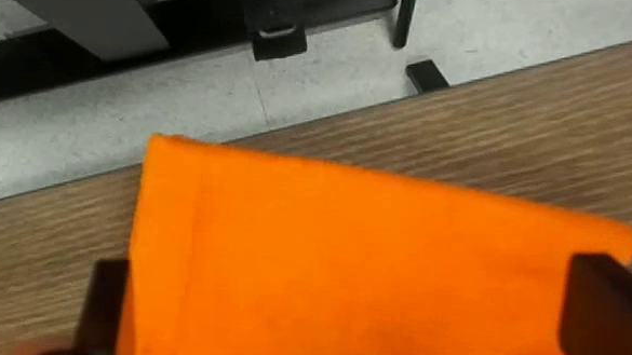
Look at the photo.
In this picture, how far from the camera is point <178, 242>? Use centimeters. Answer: 26.9 centimeters
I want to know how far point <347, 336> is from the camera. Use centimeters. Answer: 27.6 centimeters
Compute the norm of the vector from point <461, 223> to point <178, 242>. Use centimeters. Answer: 9.5 centimeters
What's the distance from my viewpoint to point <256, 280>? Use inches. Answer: 10.7 inches
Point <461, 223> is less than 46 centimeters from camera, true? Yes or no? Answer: yes
